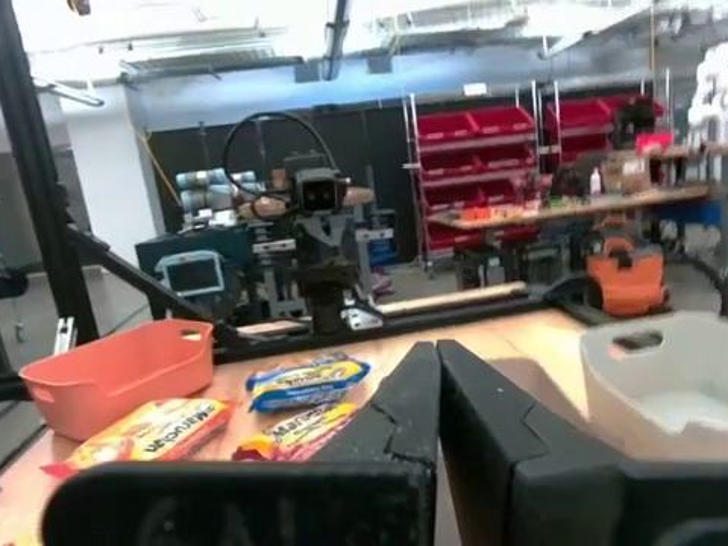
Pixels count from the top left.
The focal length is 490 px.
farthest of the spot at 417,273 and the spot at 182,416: spot at 417,273
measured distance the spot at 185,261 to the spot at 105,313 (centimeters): 250
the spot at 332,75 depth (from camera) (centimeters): 493
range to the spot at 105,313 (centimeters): 464
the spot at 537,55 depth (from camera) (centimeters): 483
